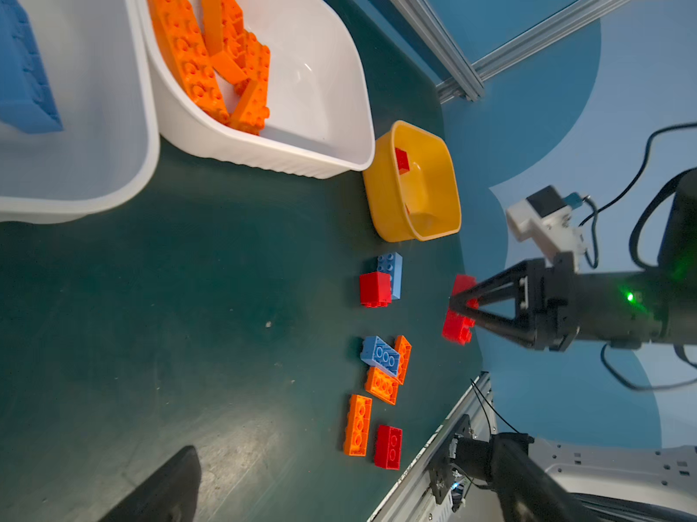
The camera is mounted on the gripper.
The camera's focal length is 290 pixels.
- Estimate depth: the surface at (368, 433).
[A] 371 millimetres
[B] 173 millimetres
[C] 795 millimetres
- [A]
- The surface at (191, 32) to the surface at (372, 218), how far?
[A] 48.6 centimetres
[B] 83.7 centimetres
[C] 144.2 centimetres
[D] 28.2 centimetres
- [D]
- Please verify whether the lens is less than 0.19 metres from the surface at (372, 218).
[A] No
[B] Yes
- [A]
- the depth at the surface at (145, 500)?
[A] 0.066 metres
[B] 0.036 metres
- [A]
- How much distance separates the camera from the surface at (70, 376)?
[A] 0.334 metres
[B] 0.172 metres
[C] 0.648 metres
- [B]
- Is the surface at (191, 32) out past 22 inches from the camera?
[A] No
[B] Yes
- [A]
